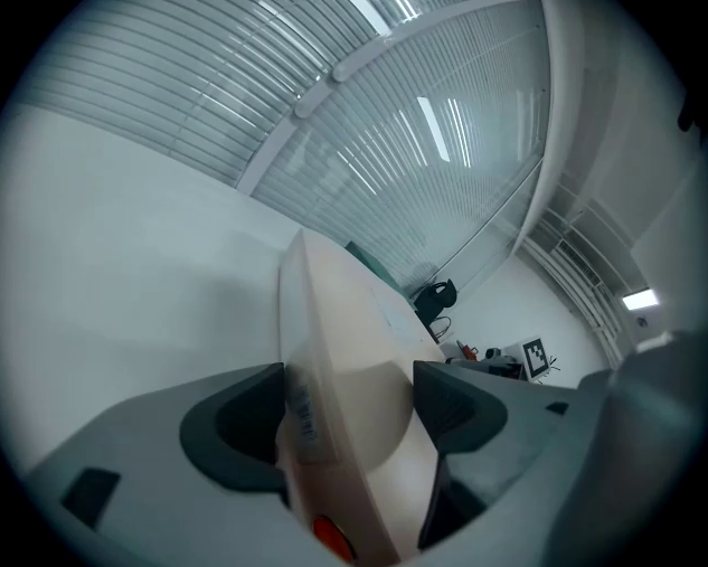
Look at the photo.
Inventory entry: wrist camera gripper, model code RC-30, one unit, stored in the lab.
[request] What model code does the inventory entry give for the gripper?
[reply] The entry gives the model code as RC-30.
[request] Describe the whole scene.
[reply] A gripper with two grey and black jaws is seen up close around a pale, smooth-sided object with an orange-red spot near its bottom. Behind it are a white wall and glass panels with blinds. Off to the right are some dark items, a black-and-white patterned marker and a lit ceiling light.
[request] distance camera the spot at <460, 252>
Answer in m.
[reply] 1.001 meters
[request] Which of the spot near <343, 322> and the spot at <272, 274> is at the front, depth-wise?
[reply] the spot near <343, 322>
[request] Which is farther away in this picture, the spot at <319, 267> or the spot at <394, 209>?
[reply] the spot at <394, 209>
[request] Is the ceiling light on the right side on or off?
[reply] The ceiling light is on.
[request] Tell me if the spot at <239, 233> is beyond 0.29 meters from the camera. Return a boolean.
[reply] false
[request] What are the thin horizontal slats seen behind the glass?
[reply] Window blinds.
